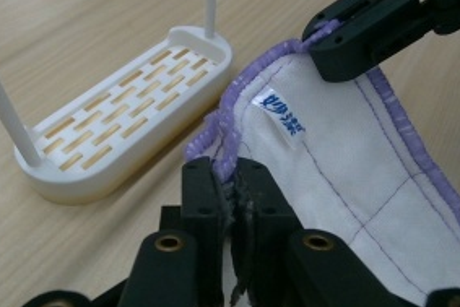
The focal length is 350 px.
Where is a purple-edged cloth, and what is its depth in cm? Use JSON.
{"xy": [329, 132], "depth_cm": 15.2}
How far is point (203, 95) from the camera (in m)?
0.238
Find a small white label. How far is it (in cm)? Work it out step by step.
Position in the image: (269, 99)
Endpoints: (262, 93), (301, 138)
Span in the image = √((301 − 262)² + (138 − 93)²) = 60 px
True span ≈ 2.4 cm
Depth = focal length × true span ÷ span in the image = 350 × 2.4 ÷ 60 = 14.0 cm
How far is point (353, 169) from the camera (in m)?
0.160
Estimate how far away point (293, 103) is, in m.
0.142
